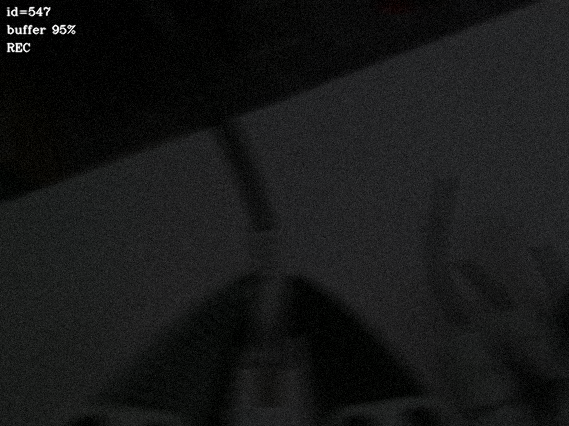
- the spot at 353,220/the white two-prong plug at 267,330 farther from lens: spot at 353,220
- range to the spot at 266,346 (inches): 4.8
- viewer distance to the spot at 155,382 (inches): 3.3
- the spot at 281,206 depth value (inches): 14.9
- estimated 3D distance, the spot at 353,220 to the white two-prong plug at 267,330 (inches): 10.0
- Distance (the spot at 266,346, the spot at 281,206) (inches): 10.2
